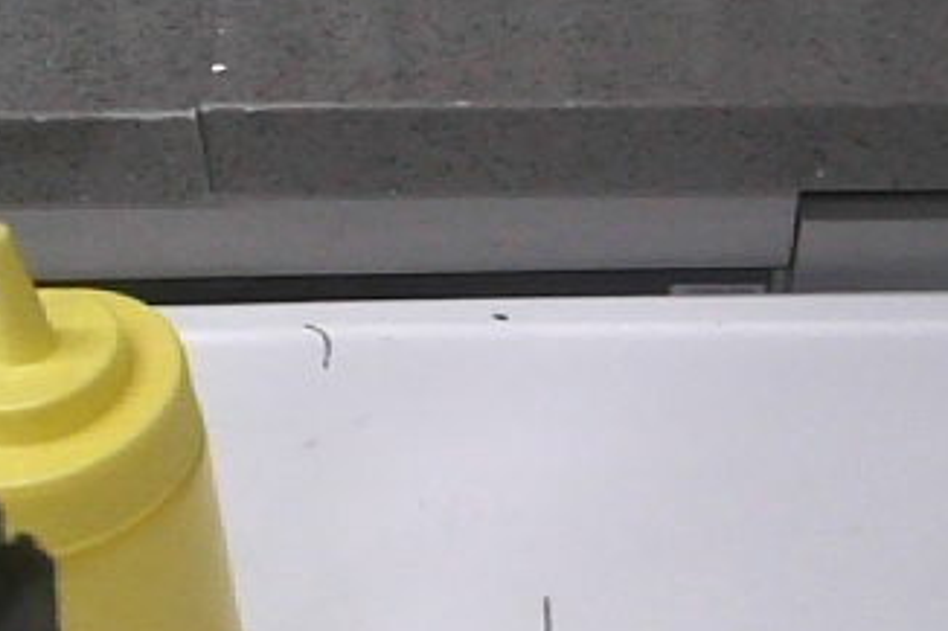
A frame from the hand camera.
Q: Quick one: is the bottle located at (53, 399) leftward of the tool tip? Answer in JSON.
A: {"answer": true}
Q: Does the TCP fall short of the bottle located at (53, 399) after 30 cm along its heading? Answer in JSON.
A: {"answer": false}
